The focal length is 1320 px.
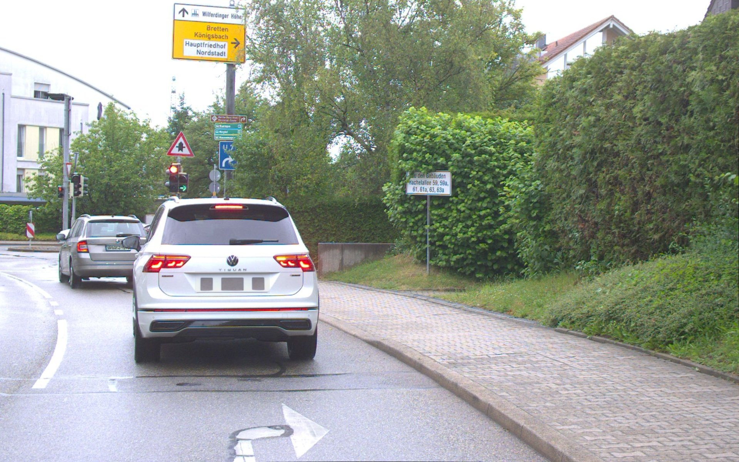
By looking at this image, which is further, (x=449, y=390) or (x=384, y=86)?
(x=384, y=86)

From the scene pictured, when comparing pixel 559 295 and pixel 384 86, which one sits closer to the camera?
pixel 559 295

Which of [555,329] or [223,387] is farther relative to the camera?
[555,329]

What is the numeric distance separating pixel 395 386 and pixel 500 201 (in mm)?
12366

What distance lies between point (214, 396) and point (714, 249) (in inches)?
231

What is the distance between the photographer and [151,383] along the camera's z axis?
39.2ft

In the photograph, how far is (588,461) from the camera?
7688mm

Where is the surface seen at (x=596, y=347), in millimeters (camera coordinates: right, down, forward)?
(2376, 1248, 13669)

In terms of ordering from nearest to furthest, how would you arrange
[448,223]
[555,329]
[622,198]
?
1. [555,329]
2. [622,198]
3. [448,223]

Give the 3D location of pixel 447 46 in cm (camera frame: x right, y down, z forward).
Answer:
(189, -423, 3120)

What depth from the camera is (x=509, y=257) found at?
23.9 m

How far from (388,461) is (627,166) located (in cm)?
967

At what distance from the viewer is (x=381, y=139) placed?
33816mm

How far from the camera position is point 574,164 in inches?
762

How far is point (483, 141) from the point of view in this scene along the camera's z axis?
23973 millimetres

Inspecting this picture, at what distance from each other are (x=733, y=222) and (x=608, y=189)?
4433 millimetres

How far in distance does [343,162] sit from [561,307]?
1732cm

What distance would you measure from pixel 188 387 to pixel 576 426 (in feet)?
13.8

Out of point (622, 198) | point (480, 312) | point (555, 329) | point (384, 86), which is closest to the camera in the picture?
point (555, 329)

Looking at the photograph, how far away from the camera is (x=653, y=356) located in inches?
502

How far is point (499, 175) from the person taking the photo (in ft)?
78.0

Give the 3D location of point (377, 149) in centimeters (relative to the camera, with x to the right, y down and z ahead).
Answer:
(26, -192, 3326)

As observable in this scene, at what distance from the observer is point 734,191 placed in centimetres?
1450
